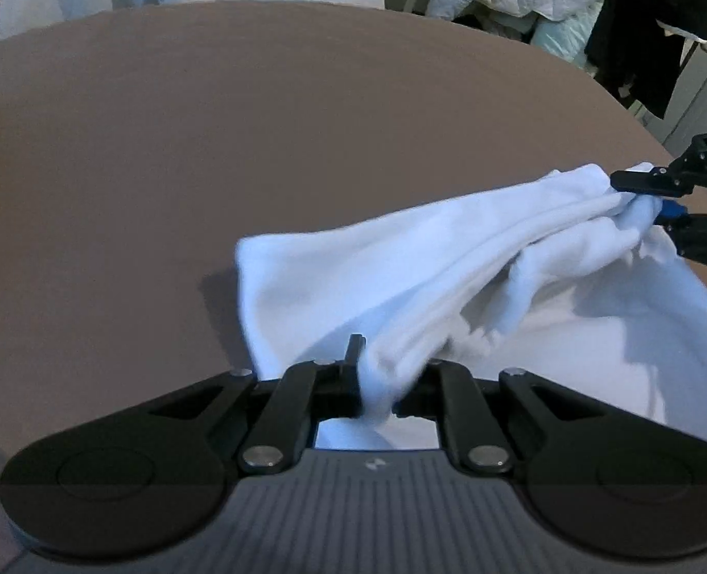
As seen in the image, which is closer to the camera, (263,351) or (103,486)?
(103,486)

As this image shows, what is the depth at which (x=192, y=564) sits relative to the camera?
0.041m

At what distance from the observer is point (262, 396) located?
9.1 cm

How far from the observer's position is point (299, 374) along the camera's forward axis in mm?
99

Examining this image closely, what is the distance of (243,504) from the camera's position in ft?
0.176

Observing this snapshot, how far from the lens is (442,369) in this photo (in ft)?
0.337

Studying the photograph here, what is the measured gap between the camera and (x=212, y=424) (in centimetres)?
7.3

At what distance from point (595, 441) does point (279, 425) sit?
0.064 metres

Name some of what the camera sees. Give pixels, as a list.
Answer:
- brown table (162, 141)
- white garment (421, 272)

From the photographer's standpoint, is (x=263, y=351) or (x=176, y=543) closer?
(x=176, y=543)

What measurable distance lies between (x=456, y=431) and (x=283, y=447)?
0.034 meters

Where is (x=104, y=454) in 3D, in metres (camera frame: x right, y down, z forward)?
(-0.048, 0.032, 0.057)

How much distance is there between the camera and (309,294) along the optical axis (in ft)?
0.520

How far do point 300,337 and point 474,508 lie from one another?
0.107 m

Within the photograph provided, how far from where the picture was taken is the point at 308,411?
0.083m

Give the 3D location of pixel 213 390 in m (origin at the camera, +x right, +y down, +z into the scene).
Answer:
(-0.035, 0.026, 0.089)

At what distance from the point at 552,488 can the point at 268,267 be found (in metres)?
0.133
